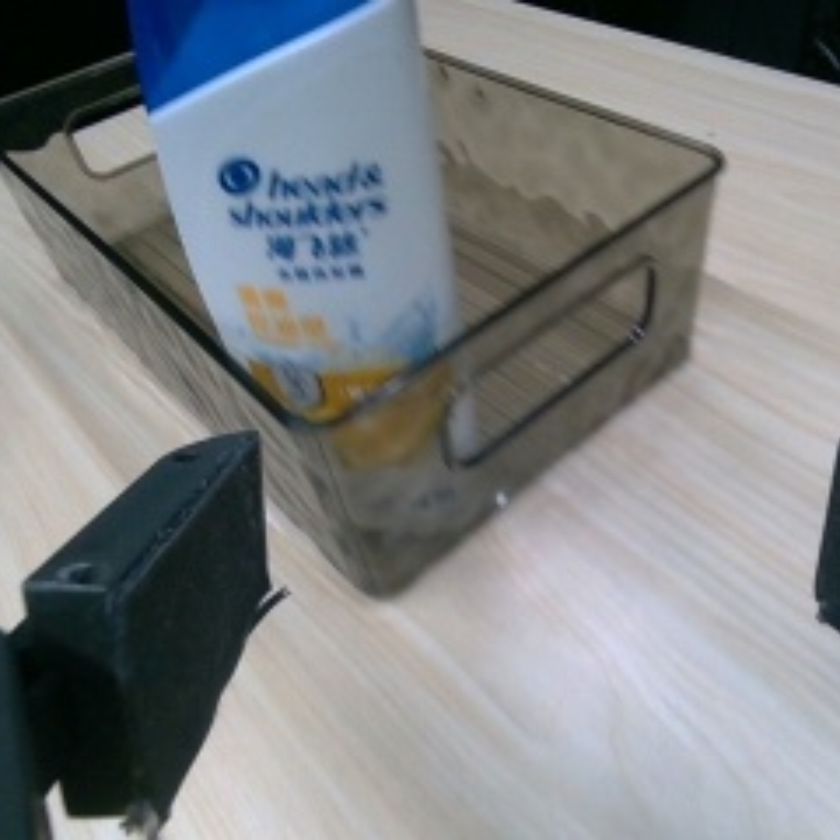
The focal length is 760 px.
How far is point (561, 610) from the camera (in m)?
0.216
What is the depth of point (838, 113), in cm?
38.8
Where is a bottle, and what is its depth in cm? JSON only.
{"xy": [281, 78], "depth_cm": 13.6}
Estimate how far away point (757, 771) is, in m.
0.182
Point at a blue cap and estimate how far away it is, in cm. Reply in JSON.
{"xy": [197, 36], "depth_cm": 13.6}
